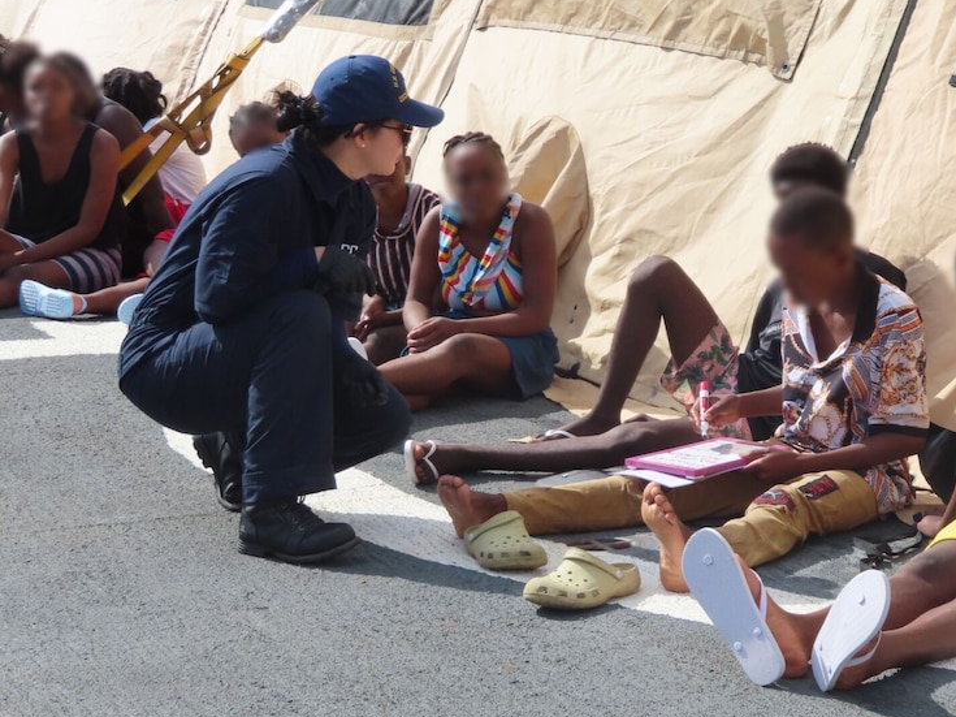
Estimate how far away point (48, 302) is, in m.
6.273
